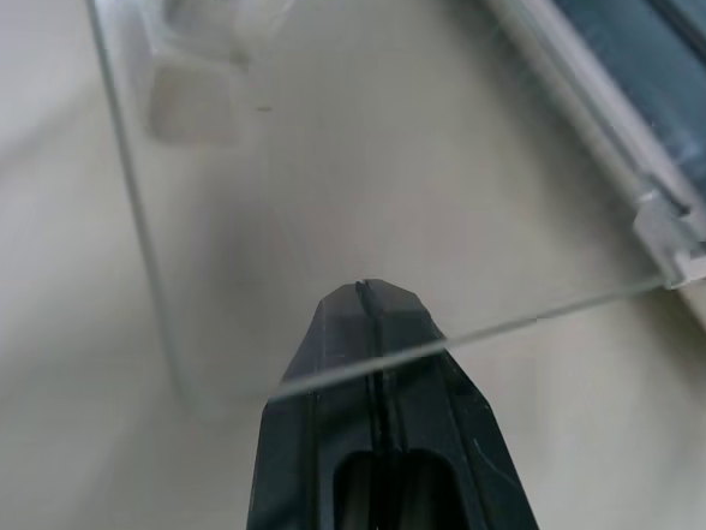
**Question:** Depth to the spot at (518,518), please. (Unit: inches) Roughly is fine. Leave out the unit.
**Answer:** 2

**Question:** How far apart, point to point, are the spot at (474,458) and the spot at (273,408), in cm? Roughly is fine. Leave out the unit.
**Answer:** 3

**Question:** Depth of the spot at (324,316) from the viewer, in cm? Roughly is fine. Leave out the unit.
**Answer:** 8

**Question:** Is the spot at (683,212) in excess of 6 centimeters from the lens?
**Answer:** yep

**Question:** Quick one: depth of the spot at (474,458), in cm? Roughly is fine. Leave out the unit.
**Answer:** 6

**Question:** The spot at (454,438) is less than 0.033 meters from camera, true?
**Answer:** nope

